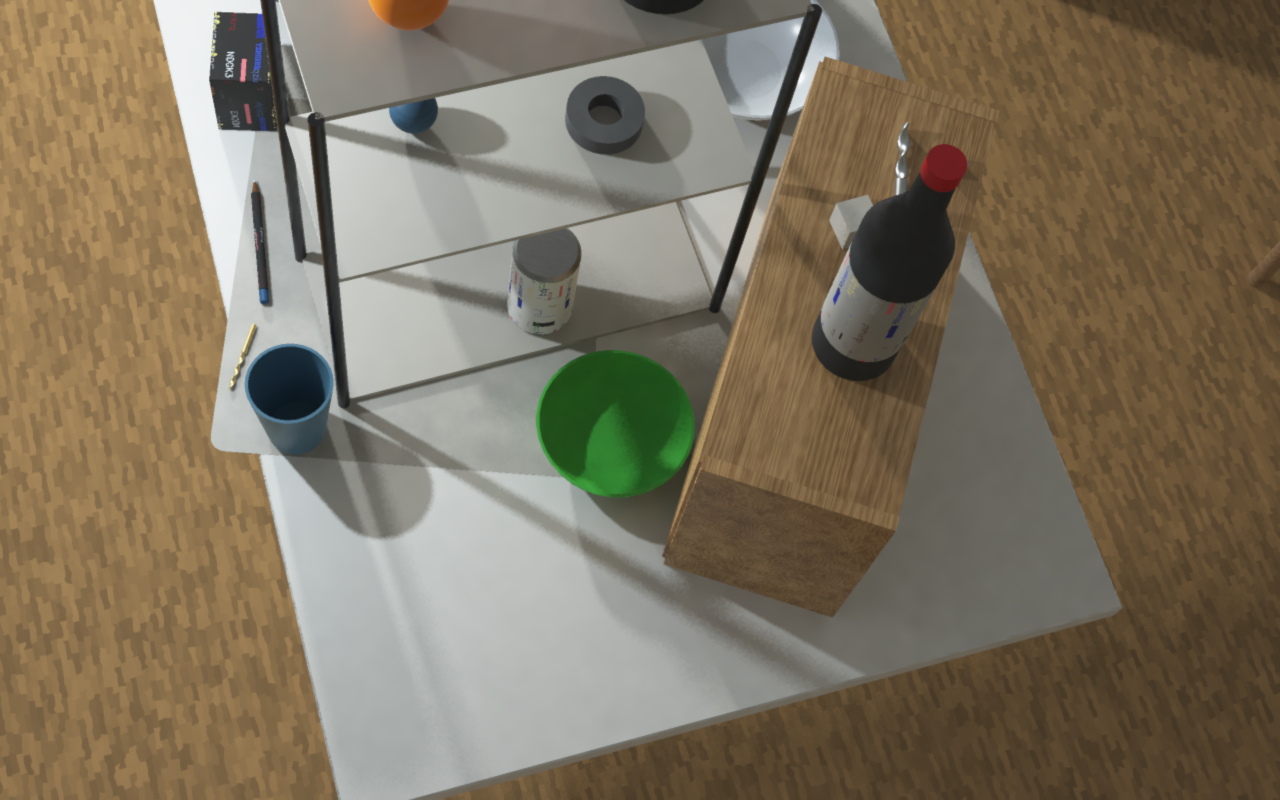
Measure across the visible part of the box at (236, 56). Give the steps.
True size: about 12.0 cm
Opposite edges: (230, 12), (246, 130)
Apparent size = sqrt((246 - 230)^2 + (130 - 12)^2) = 119 px
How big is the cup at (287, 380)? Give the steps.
True size: about 10.3 cm
Opposite edges: (271, 347), (318, 443)
Apparent size = sqrt((318 - 271)^2 + (443 - 347)^2) = 107 px
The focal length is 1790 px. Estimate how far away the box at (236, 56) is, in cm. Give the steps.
Depth = focal length * true size / apparent size = 1790 * 12.0 / 119 = 180.5 cm
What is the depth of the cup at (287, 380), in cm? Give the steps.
Depth = focal length * true size / apparent size = 1790 * 10.3 / 107 = 172.3 cm
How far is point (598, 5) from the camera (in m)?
1.351
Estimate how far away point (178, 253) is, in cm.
262.4
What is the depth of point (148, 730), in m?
2.345
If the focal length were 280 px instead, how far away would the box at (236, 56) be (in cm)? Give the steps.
Depth = focal length * true size / apparent size = 280 * 12.0 / 119 = 28.2 cm
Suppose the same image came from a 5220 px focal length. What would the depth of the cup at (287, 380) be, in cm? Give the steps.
Depth = focal length * true size / apparent size = 5220 * 10.3 / 107 = 502.5 cm
